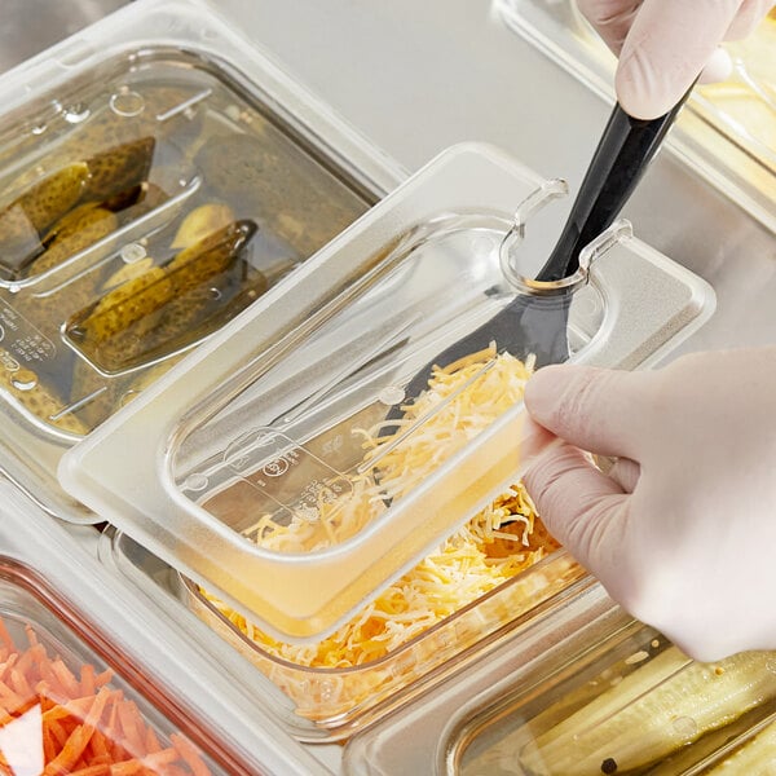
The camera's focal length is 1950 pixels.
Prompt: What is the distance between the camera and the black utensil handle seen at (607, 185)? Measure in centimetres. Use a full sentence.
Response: The distance between the lens and the black utensil handle seen at (607, 185) is 62.4 centimetres.

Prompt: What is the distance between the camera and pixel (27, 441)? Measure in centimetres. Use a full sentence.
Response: The distance between the lens and pixel (27, 441) is 63.0 centimetres.

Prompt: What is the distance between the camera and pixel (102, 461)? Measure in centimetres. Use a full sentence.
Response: The distance between the lens and pixel (102, 461) is 58.9 centimetres.

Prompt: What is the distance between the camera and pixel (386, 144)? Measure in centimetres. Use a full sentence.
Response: The distance between the lens and pixel (386, 144) is 73.7 centimetres.

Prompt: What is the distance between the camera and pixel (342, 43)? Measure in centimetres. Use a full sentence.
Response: The distance between the lens and pixel (342, 43) is 76.3 centimetres.

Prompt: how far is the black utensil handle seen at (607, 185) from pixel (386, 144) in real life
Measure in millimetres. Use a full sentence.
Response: As the crow flies, pixel (386, 144) to the black utensil handle seen at (607, 185) is 136 millimetres.

